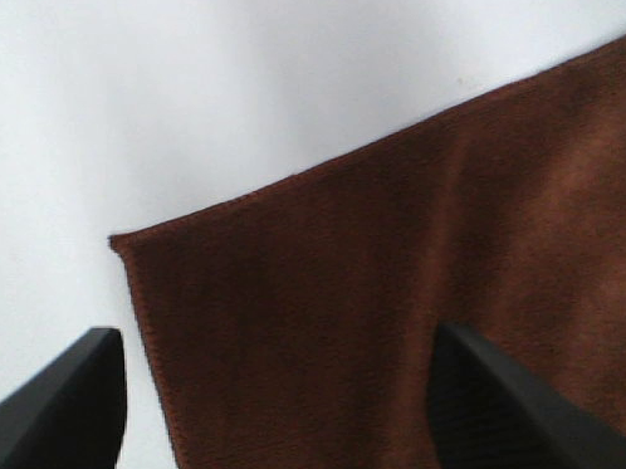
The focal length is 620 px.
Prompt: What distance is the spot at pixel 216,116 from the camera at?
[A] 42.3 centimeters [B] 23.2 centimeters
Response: B

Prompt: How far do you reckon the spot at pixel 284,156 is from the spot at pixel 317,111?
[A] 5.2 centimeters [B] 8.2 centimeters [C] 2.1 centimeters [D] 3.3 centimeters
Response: C

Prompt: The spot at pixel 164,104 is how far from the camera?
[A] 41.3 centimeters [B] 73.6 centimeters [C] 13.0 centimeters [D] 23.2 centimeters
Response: D

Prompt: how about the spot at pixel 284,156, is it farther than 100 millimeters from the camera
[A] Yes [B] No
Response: A

